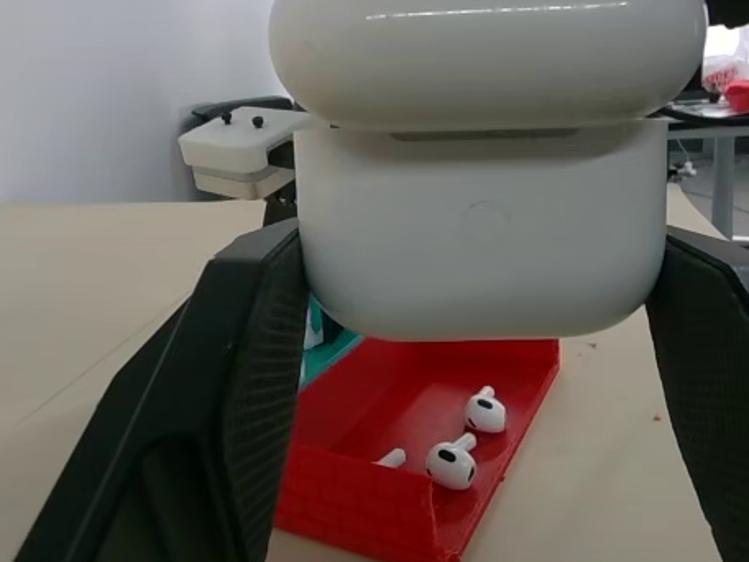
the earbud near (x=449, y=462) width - 0.8 inches.
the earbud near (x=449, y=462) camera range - 10.7 inches.
